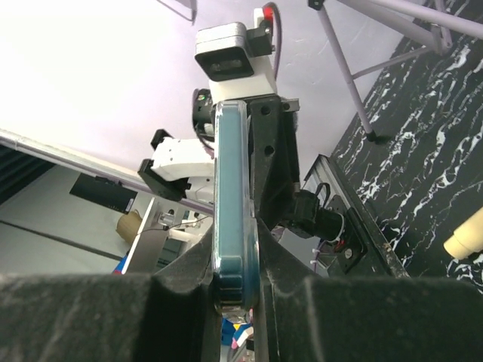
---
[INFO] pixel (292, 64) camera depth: 0.751 m
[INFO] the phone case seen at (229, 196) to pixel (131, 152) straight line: 0.870 m
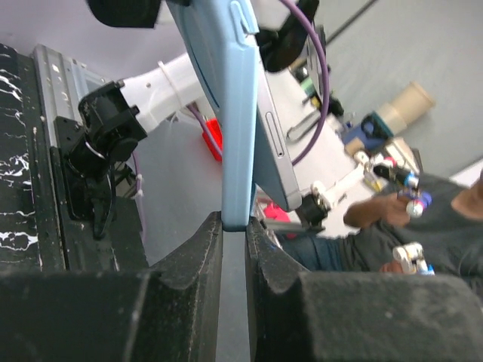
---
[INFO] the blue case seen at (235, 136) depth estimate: 0.118 m
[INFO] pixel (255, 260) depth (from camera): 0.086 m
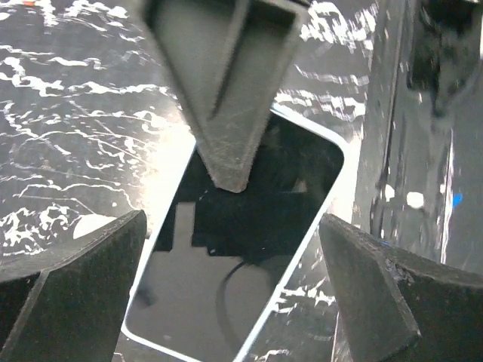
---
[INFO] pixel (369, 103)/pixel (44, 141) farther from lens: pixel (44, 141)
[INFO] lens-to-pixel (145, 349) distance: 0.342 m
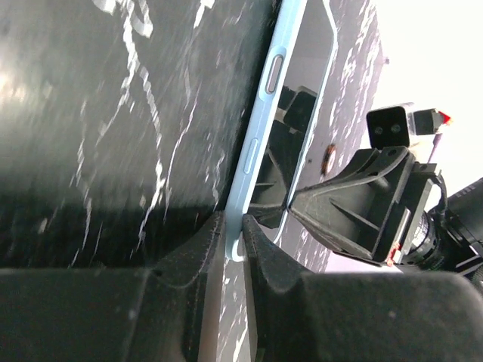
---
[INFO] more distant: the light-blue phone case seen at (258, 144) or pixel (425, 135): pixel (425, 135)
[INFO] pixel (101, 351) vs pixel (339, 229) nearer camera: pixel (101, 351)
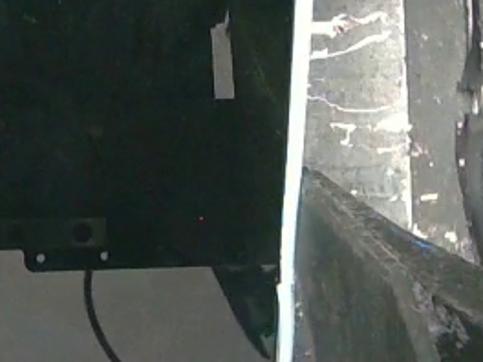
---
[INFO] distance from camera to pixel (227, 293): 0.149 m
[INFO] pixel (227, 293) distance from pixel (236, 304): 0.003 m
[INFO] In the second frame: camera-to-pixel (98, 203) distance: 0.447 m
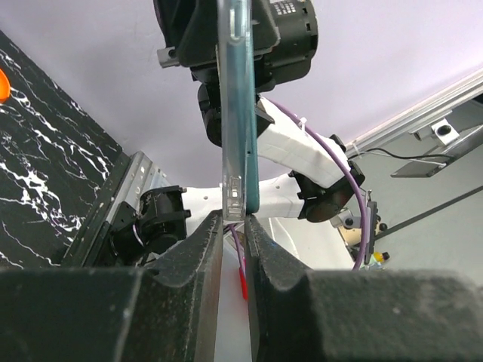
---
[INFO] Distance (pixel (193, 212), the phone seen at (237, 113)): 0.352 m
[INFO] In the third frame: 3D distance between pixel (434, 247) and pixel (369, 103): 0.177 m
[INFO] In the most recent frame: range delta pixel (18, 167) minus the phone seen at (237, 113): 0.305 m
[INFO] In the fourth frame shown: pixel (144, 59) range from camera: 0.087 m
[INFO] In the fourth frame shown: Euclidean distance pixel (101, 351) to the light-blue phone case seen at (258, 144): 0.123 m
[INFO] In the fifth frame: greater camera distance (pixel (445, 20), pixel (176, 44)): pixel (445, 20)
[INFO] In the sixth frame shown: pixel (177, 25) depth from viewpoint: 0.175 m
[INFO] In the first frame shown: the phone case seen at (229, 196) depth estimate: 0.097 m
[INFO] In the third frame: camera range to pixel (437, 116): 0.334 m
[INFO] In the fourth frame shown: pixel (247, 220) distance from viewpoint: 0.129 m
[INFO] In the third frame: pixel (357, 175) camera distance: 0.340 m
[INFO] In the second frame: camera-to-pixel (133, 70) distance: 0.699 m
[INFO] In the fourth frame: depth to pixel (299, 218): 0.214 m
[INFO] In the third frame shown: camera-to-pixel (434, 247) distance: 0.313 m
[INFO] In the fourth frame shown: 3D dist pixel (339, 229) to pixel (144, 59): 0.191 m
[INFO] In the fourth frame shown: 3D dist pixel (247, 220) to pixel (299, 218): 0.093 m
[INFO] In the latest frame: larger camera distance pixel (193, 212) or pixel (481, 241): pixel (481, 241)
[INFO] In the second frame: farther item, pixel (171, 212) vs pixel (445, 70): pixel (445, 70)
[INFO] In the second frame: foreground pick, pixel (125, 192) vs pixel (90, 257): pixel (90, 257)
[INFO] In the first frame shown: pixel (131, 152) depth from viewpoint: 0.896 m
